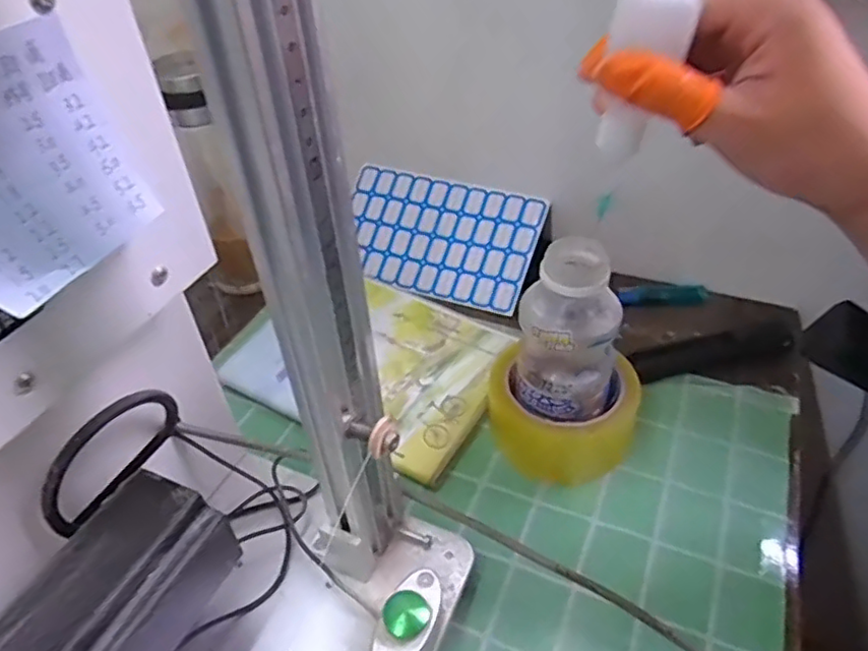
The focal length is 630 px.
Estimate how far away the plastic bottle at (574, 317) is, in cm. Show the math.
Edge pixels: (582, 237), (552, 420)
Actual size ≈ 12.3 cm
Size in pixels = √((582 − 552)² + (420 − 237)²) = 185 px
Depth = focal length × actual size ÷ size in pixels = 630 × 12.3 ÷ 185 = 41.9 cm
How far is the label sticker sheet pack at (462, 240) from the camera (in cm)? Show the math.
Edge pixels: (351, 202), (540, 241)
Actual size ≈ 18.8 cm
Size in pixels = √((540 − 351)² + (241 − 202)²) = 193 px
Depth = focal length × actual size ÷ size in pixels = 630 × 18.8 ÷ 193 = 61.4 cm
